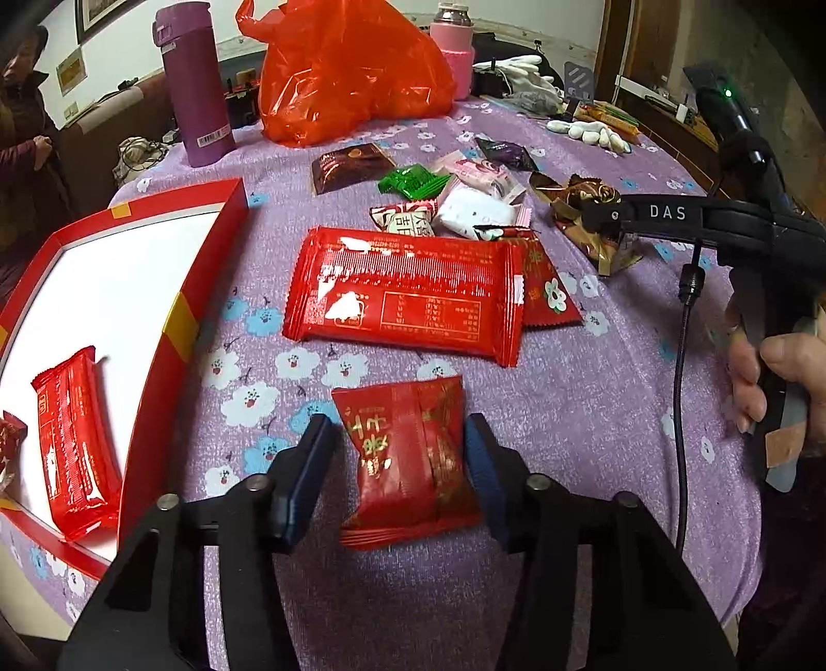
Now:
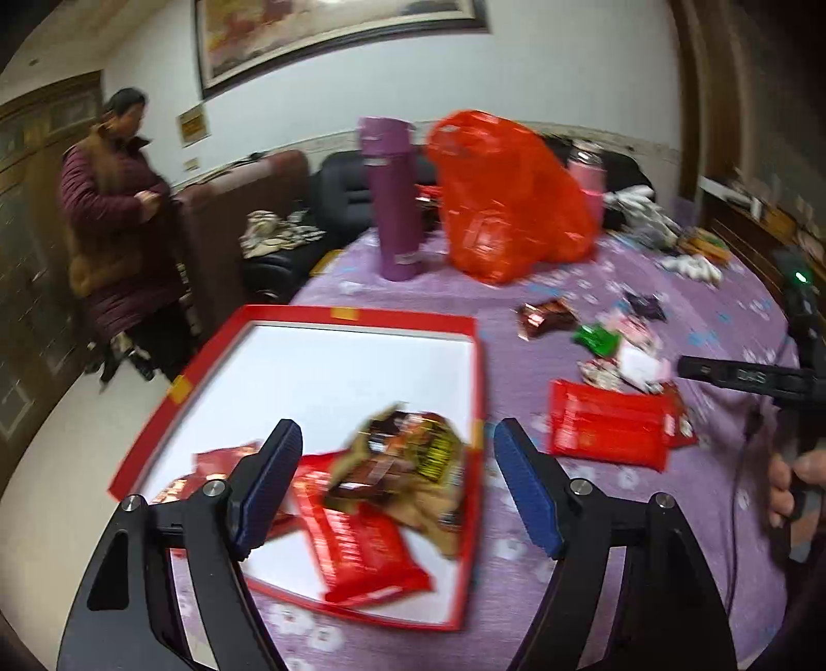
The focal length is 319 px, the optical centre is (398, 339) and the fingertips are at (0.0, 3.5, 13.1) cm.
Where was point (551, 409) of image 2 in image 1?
[297, 269]
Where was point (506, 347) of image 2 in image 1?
[284, 207]
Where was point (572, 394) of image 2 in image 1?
[335, 243]
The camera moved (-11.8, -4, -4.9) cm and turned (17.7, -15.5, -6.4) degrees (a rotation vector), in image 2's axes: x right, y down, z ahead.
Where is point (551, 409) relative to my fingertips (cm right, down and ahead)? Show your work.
In image 1: (297, 269)
Lens distortion: too large to triangulate
Depth: about 20.9 cm
Right of the camera: about 11.1 cm
Down from the camera: about 5.1 cm
Offset = (right, down, depth) - fingertips = (11.1, 5.1, 20.9) - (0.0, 3.5, 13.1) = (11.1, 1.6, 7.8) cm
If I closed now, would that point be between the fingertips? no
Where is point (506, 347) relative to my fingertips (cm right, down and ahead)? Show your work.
In image 1: (284, 207)
Lens distortion: too large to triangulate
Depth: about 29.3 cm
Right of the camera: about 10.3 cm
Down from the camera: about 0.8 cm
Offset = (right, down, depth) - fingertips = (10.3, 0.8, 29.3) - (0.0, 3.5, 13.1) = (10.3, -2.7, 16.2) cm
If I closed now, would that point be between the fingertips? no
